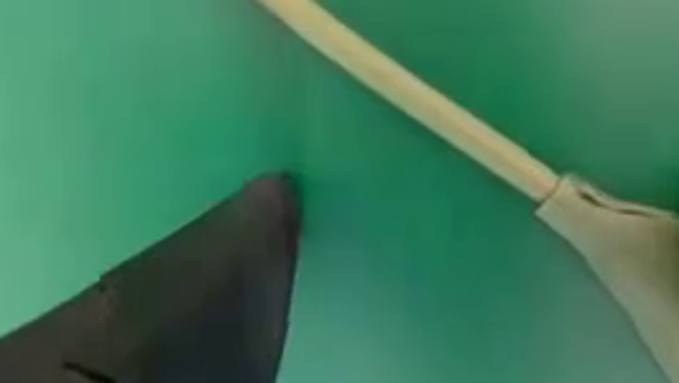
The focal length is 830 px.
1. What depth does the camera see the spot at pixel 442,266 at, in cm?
approximately 10.9 centimetres
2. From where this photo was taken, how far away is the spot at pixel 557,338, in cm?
approximately 11.0 centimetres
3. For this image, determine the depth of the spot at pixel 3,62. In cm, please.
approximately 10.7 centimetres
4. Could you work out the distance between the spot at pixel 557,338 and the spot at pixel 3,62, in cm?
approximately 8.0 centimetres
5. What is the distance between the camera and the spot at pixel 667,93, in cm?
approximately 9.9 centimetres
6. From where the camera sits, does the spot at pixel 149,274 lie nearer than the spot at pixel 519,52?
yes
